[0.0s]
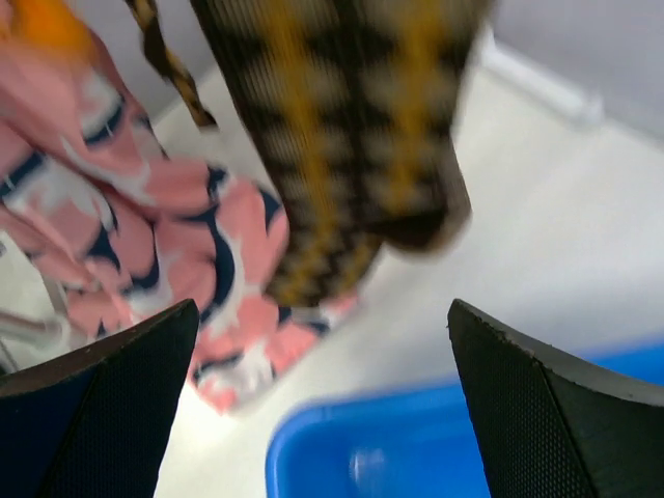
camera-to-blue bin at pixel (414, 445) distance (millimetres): 386
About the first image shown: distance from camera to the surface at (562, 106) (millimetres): 486
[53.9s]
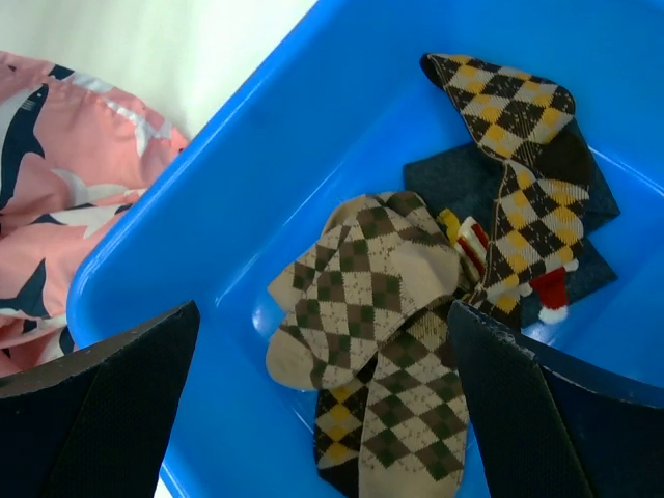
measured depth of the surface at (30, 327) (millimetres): 383
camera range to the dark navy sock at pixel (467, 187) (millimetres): 323
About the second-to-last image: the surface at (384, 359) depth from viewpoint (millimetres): 423
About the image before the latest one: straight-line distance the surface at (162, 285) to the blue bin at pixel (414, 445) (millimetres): 291
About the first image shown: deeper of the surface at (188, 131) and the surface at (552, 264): surface at (188, 131)
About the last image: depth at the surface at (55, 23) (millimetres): 550
